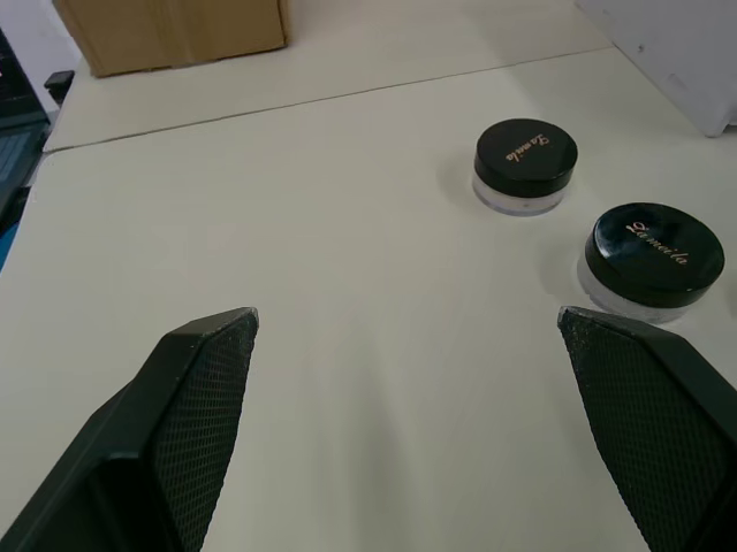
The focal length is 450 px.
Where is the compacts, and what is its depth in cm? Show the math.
Pixel: (525, 165)
Edges: (473, 160), (571, 174)
Span in pixels = √((571 − 473)² + (174 − 160)²) = 99 px
True span ≈ 5.0 cm
Depth = focal length × true span ÷ span in pixels = 450 × 5.0 ÷ 99 = 22.7 cm
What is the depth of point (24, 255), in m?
0.27
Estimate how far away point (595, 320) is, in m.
0.09
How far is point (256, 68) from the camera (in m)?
0.37
